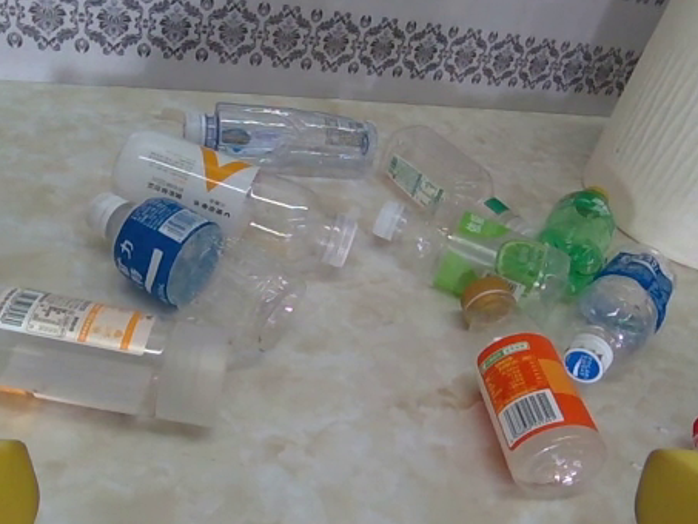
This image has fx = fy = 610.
What's the additional depth of the point at x=318, y=256 compared with the point at x=467, y=473, in m? Digits only.
Answer: 0.087
What's the distance from my viewpoint to the point at x=93, y=185, in m? Digits only.
Answer: 0.500
distance camera the point at x=316, y=478
[m] Digits only.
Answer: 0.357
